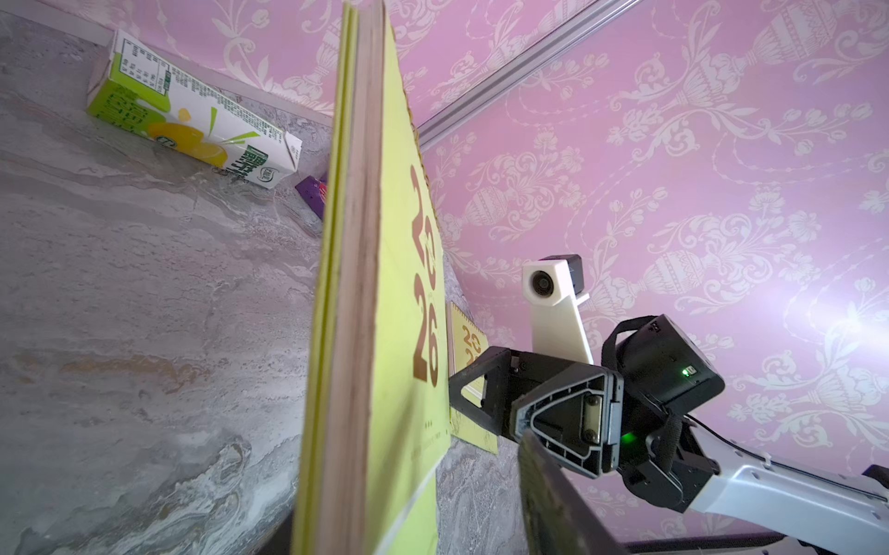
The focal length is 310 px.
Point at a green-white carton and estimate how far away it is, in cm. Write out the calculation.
Pixel: (191, 120)
Edges: (178, 150), (214, 88)
Apparent span = sqrt((214 - 178)**2 + (150 - 88)**2) = 72 px
True span ~ 5.5 cm
Depth = focal length * true span / apparent span = 310 * 5.5 / 72 = 23.7 cm
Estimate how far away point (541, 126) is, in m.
0.652
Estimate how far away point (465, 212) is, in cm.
73.8
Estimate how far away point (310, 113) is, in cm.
47.4
